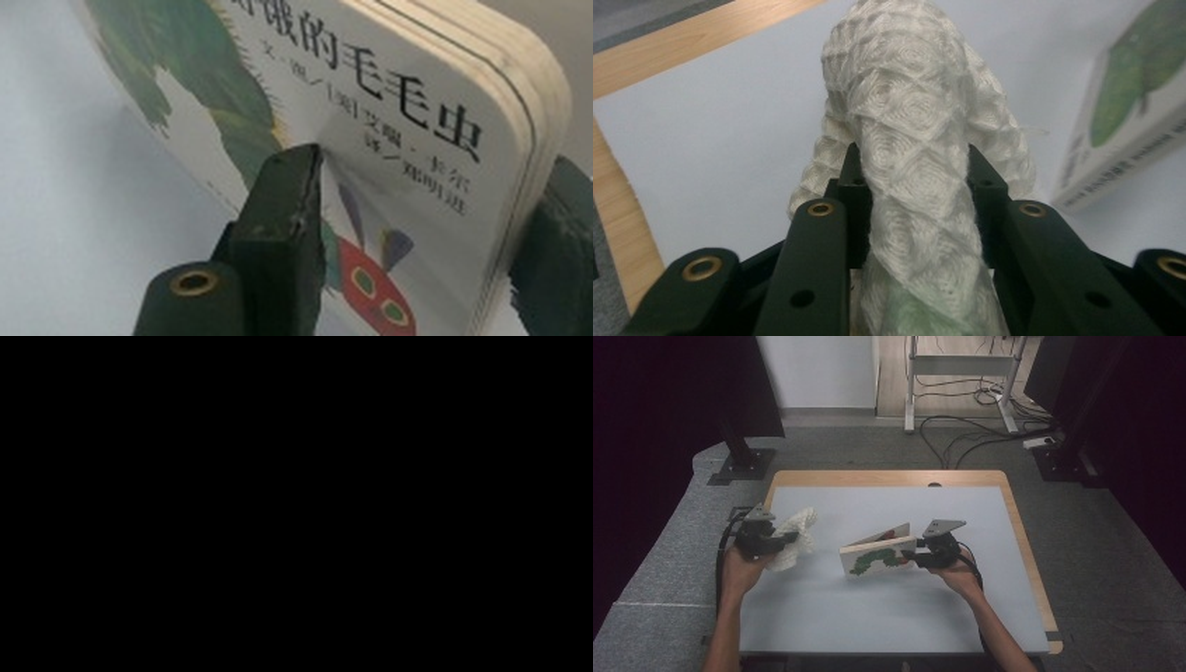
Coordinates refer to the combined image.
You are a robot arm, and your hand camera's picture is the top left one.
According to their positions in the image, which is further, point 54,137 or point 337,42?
point 54,137

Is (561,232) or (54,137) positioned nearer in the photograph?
(561,232)

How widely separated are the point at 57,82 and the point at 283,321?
22.7 centimetres

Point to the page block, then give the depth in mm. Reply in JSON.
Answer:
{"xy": [334, 106], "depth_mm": 85}

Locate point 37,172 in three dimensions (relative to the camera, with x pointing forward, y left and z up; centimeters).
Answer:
(23.4, 10.1, -0.2)

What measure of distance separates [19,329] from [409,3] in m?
0.179

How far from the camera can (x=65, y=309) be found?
0.639 feet

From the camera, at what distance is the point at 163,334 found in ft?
0.205

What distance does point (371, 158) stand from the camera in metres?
0.086

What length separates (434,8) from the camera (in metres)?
0.065

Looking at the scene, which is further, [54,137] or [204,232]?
[54,137]

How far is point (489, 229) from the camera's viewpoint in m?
0.072

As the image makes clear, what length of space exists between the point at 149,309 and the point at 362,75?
3.9cm

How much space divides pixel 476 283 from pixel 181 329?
1.76 inches

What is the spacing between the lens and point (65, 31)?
11.44 inches

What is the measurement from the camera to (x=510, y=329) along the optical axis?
16.6 cm

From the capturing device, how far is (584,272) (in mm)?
68

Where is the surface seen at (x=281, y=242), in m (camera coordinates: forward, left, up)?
(0.073, 0.002, -0.010)
